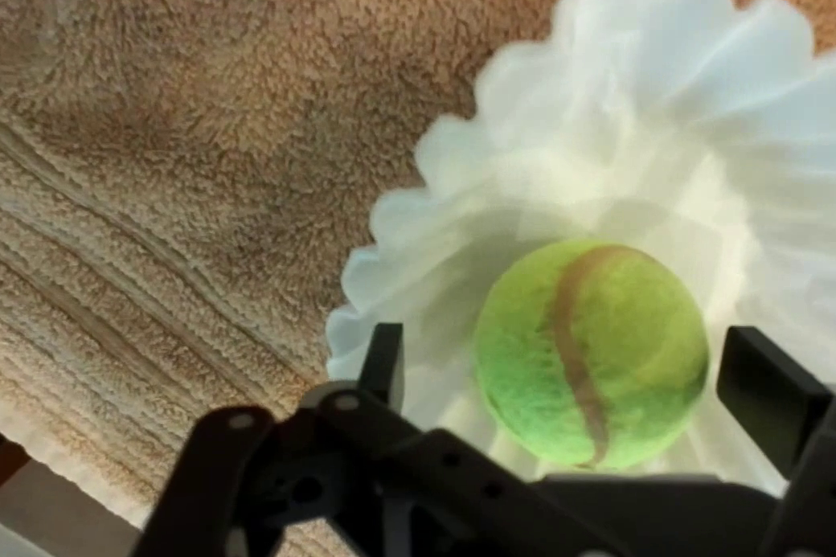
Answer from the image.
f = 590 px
How wide is the yellow-green tennis ball where the fingers would close on it, in millimeters? A rough figure will do.
Answer:
Around 60 mm, I'd say.
Depth of the yellow-green tennis ball from the viewer, in millimeters? A rough figure will do.
Answer:
About 144 mm from the camera.
If I'm looking through this camera, how far away is the fluted white plate, in millimeters? A rough figure will do.
Answer:
Around 138 mm.
Any idea how far the fluted white plate located at (x=653, y=79) is from the yellow-green tennis ball located at (x=593, y=352), in millimeters? A rough figure will do.
Answer:
66 mm or so.
